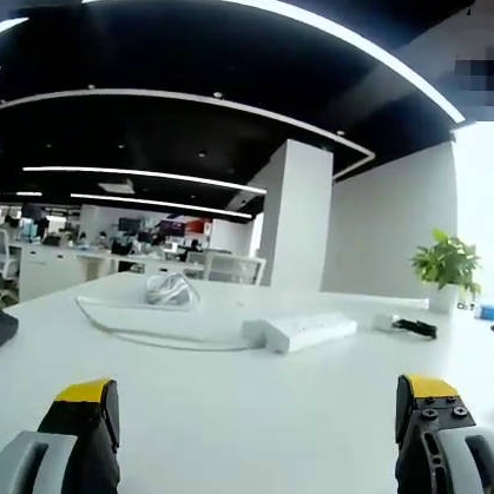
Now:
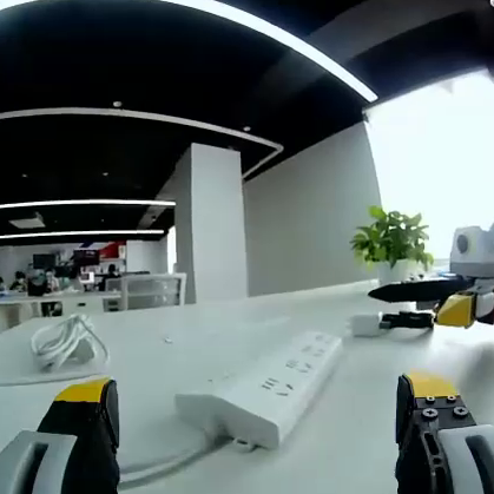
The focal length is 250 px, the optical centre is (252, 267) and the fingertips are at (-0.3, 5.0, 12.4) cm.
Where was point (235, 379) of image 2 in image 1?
[278, 318]
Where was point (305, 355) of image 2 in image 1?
[323, 321]
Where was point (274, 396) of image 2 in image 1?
[294, 328]
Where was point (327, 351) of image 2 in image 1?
[340, 323]
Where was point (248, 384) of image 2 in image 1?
[282, 321]
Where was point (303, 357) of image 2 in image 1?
[321, 321]
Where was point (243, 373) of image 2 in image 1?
[282, 317]
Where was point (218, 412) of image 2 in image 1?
[264, 330]
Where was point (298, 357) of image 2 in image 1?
[318, 320]
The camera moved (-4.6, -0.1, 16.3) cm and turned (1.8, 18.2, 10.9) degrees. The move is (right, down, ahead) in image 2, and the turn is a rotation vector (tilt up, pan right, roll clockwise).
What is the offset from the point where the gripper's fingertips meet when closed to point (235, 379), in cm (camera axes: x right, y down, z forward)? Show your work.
Match in image 1: (278, 318)
Lens distortion: too large to triangulate
Depth by eye ≈ 18.9 cm
Right of the camera ≈ -1.4 cm
Down from the camera ≈ 9.1 cm
From the fingertips = (right, down, depth) − fingertips = (-1.4, 9.1, 18.9) − (-0.3, 5.0, 12.4) = (-1.1, 4.1, 6.5) cm
Between the fingers? no
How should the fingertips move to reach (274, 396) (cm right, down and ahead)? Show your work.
Match in image 1: (294, 328)
Lens distortion: too large to triangulate
Depth by eye ≈ 16.0 cm
Right of the camera ≈ 1.5 cm
Down from the camera ≈ 9.1 cm
From the fingertips = (right, down, depth) − fingertips = (1.5, 9.1, 16.0) − (-0.3, 5.0, 12.4) = (1.8, 4.1, 3.6) cm
Between the fingers? no
